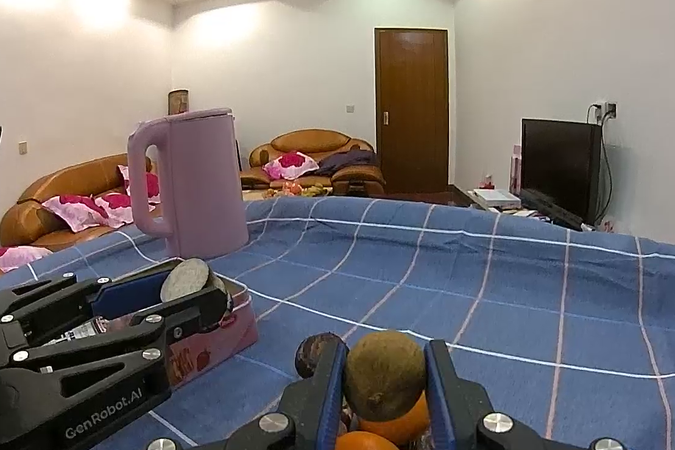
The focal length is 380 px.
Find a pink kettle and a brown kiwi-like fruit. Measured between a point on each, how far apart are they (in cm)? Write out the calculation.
Pink kettle: at (201, 223), depth ≈ 49.5 cm
Brown kiwi-like fruit: at (384, 377), depth ≈ 10.5 cm
Gap across the image ≈ 27.1 cm
Depth gap = 49.5 - 10.5 = 39.0 cm
Straight-line distance = √(gap across the image² + depth gap²) = √(27.1² + 39.0²) = 47.5 cm
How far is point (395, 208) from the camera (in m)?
0.502
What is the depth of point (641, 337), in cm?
28.4
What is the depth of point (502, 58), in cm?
261.7
